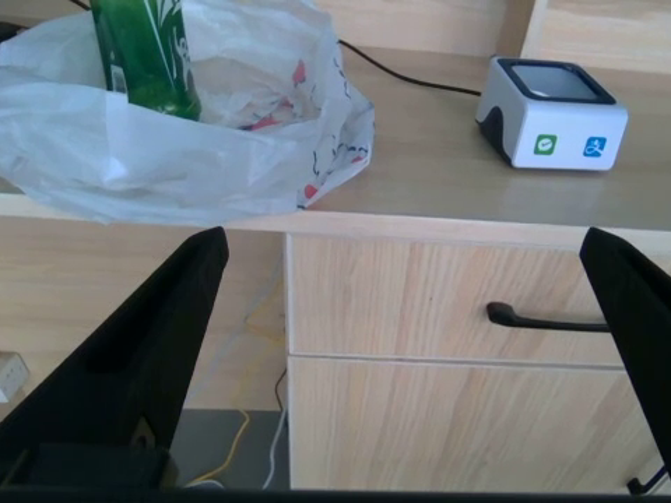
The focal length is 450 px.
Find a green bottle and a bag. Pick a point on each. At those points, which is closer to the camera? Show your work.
Green bottle: at (140, 25), depth ≈ 30.5 cm
Bag: at (115, 161), depth ≈ 19.0 cm
Compare the depths: 19.0 < 30.5
Closer: bag
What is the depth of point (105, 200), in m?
0.255
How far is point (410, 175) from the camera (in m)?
0.359
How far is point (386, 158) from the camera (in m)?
0.382
